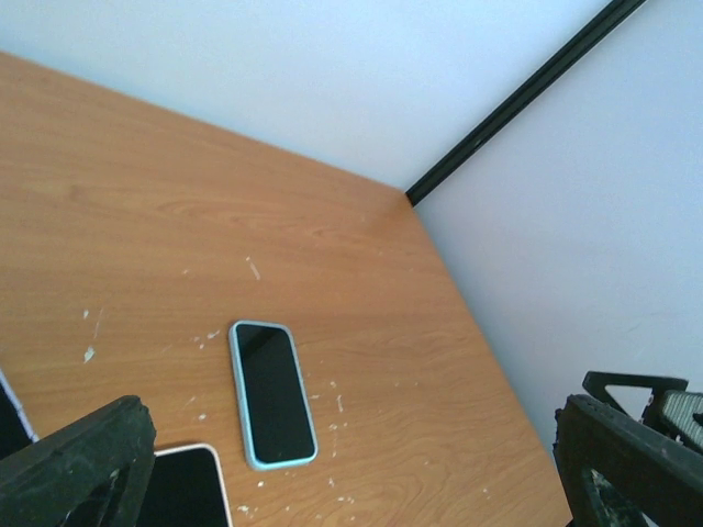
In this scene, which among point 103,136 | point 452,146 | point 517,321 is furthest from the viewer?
point 452,146

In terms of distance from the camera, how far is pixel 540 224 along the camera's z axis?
82.3 centimetres

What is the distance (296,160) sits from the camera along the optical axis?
76.9cm

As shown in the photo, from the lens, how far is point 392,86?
2.449 ft

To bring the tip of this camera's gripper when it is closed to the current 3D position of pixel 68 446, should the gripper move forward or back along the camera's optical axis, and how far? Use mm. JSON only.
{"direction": "back", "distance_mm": 26}

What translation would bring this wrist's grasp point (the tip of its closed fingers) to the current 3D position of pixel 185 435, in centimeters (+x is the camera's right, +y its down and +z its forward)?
(-14.1, 11.1, 27.1)

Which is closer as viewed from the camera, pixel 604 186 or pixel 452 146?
pixel 604 186

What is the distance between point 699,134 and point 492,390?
0.521 m

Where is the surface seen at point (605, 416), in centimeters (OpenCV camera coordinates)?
(4.7, 2.8, 7.8)

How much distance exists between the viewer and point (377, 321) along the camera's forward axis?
2.103ft

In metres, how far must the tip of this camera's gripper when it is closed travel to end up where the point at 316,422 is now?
0.393

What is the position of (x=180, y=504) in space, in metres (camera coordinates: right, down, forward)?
(-0.128, 0.184, 0.326)

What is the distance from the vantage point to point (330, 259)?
65.8cm

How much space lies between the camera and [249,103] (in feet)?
2.214

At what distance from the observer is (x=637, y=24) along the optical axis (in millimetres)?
743

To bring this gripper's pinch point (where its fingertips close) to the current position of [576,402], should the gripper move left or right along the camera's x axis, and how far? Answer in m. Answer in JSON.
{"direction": "right", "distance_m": 0.045}

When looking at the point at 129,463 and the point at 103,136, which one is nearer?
the point at 129,463

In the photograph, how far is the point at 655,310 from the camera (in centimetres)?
67.8

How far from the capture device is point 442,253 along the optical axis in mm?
974

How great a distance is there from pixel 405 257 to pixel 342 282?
0.218 meters

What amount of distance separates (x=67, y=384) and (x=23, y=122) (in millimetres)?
295

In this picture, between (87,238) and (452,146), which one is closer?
(87,238)

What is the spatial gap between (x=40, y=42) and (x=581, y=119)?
2.786 ft

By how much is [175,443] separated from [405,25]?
25.11 inches

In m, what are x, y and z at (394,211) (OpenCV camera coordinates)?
(0.099, -0.113, 0.911)

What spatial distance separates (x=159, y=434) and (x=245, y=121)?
0.511 m

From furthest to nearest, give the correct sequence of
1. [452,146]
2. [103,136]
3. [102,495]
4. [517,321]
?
[452,146], [517,321], [103,136], [102,495]
